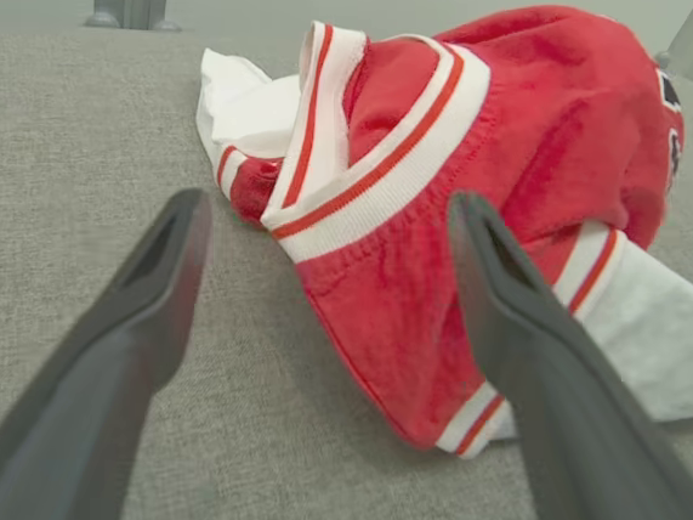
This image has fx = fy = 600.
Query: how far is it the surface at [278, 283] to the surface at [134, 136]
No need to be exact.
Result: Approx. 105 millimeters
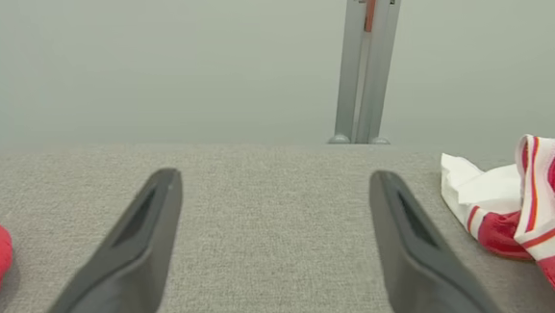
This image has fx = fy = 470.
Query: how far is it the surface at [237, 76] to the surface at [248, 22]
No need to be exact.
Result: Approx. 90 millimeters
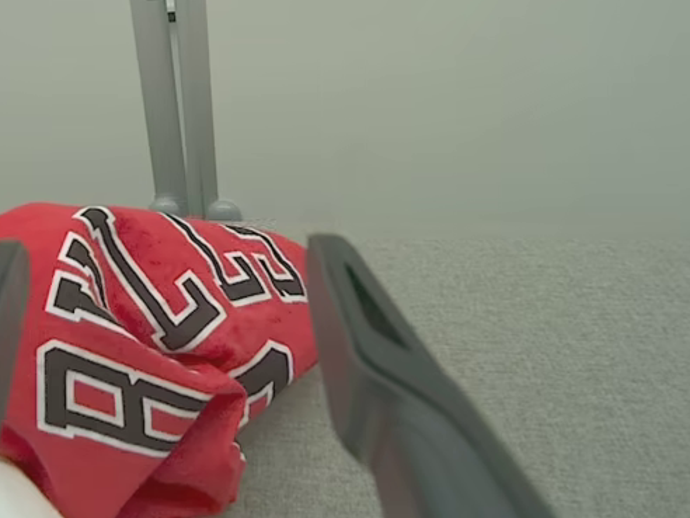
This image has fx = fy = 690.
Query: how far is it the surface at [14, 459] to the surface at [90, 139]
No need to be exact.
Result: Approx. 621 millimeters
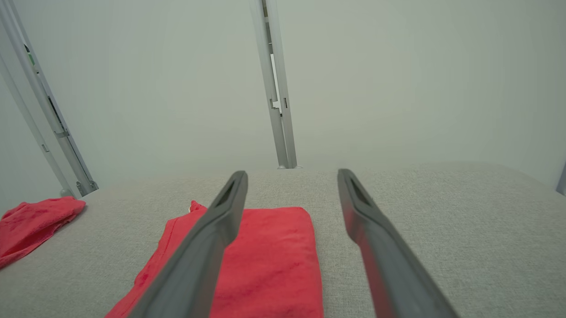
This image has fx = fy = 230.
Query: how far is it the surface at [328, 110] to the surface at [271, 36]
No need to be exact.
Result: Approx. 309 millimeters
